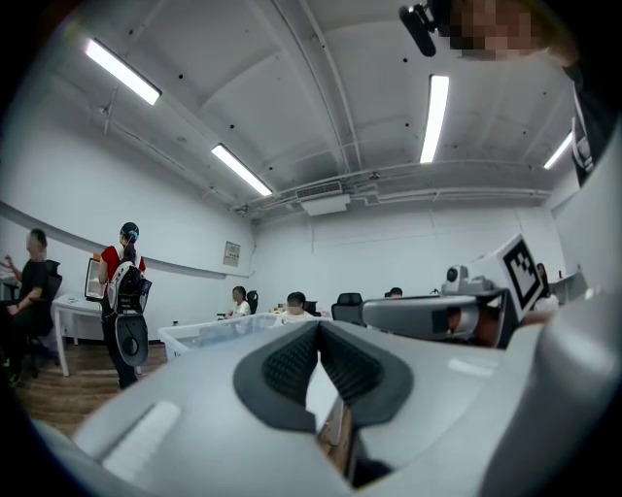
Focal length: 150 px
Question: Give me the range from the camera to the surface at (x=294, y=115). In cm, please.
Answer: 163.4 cm

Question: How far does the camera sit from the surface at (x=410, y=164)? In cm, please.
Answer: 183.7 cm

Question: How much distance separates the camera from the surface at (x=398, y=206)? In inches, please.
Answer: 111.3 in

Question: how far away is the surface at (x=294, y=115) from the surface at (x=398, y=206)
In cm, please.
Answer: 259.2 cm

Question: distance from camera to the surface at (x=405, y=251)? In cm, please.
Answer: 258.2 cm

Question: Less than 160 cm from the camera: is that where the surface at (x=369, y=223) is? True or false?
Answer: false

